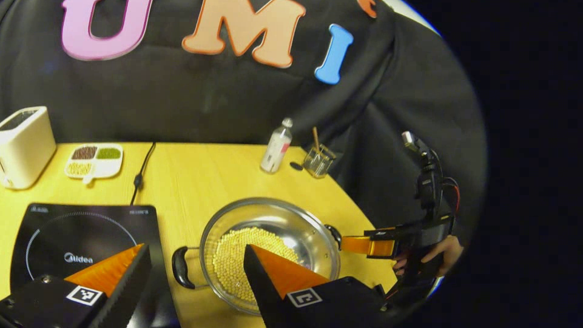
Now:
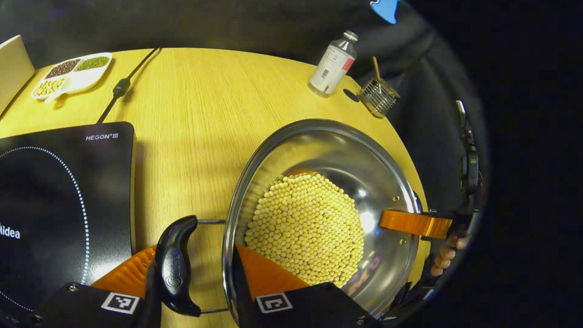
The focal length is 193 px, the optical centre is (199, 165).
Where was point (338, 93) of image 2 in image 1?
[283, 167]
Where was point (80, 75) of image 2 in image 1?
[102, 163]
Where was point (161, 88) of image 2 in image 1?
[161, 179]
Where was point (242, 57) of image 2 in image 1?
[212, 149]
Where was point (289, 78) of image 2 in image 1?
[246, 162]
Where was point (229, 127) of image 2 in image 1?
[204, 204]
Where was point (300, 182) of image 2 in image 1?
[243, 233]
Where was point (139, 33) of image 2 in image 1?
[139, 126]
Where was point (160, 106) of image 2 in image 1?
[162, 193]
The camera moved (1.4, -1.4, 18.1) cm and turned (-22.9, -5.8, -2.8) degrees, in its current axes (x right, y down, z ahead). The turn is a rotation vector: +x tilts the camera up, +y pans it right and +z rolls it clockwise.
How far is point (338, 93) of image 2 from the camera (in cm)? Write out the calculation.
In image 1: (283, 167)
Lens distortion: too large to triangulate
Depth: about 36.9 cm
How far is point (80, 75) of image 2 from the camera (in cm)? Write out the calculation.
In image 1: (102, 163)
Lens distortion: too large to triangulate
Depth: about 27.1 cm
